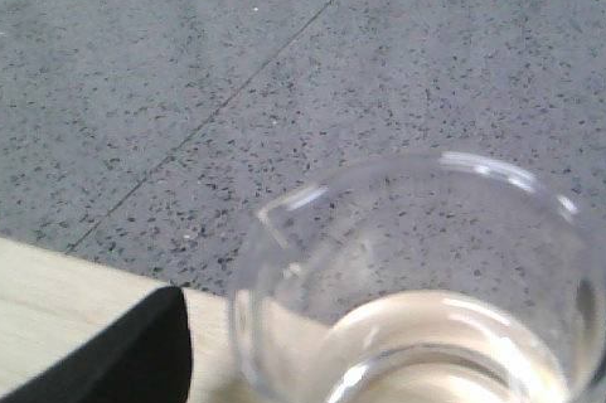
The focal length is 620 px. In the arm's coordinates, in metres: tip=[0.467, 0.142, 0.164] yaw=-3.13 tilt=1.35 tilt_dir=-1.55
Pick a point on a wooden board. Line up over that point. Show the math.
Wooden board: at (49, 300)
Where the gripper would land: (404, 392)
Offset right in the picture ≈ -0.088 m
Offset up in the picture ≈ 0.030 m
Picture right, in the arm's axes = (cos(yaw), sin(yaw)) = (cos(-3.13), sin(-3.13)) = (-1.000, -0.012)
Picture up, in the arm's axes = (-sin(yaw), cos(yaw)) = (0.012, -1.000)
Move = offset right * picture right + offset up * picture up = -0.088 * (-1.000, -0.012) + 0.030 * (0.012, -1.000) = (0.088, -0.029) m
Target = tip + move = (0.467, 0.142) + (0.088, -0.029) = (0.555, 0.113) m
Distance to move = sqrt(0.088^2 + (-0.029)^2) = 0.093 m
Already lined up (within 0.02 m)? 0.093 >= 0.02, so no
